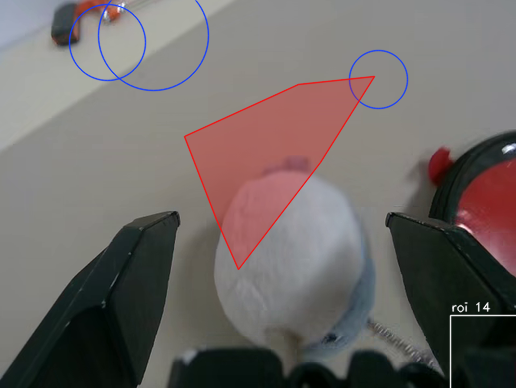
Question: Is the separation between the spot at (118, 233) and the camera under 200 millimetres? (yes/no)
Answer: Yes

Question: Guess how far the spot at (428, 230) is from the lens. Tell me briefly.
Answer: Depth: 81 millimetres.

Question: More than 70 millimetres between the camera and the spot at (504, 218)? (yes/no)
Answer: Yes

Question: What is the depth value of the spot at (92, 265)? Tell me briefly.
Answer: I'd say 66 millimetres.

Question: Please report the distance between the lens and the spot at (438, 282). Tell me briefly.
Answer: Around 76 millimetres.

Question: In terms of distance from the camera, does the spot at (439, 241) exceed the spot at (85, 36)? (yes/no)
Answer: No

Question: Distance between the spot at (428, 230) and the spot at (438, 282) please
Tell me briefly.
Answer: Just about 13 millimetres.

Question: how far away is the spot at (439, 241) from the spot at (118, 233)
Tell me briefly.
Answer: Close to 76 millimetres.

